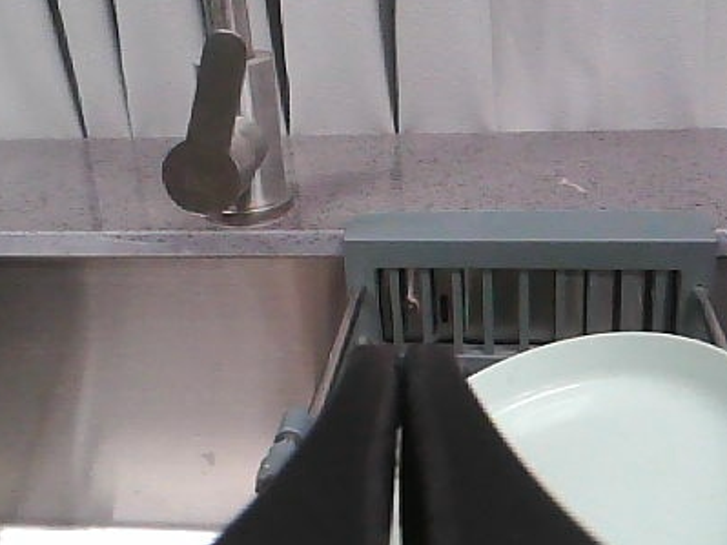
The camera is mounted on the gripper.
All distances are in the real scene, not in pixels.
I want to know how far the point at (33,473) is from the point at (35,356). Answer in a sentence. The distance separating the point at (33,473) and the point at (35,356) is roughly 8.4 centimetres.
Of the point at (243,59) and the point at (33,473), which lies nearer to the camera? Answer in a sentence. Between the point at (243,59) and the point at (33,473), the one that comes first in depth is the point at (243,59).
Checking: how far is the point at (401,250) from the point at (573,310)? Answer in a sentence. The estimated distance from the point at (573,310) to the point at (401,250) is 9.8 centimetres.
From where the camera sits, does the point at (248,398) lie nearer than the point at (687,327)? nope
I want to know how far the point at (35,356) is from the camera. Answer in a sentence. The point at (35,356) has a depth from the camera of 55.1 centimetres.
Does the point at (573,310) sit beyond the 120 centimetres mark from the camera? nope
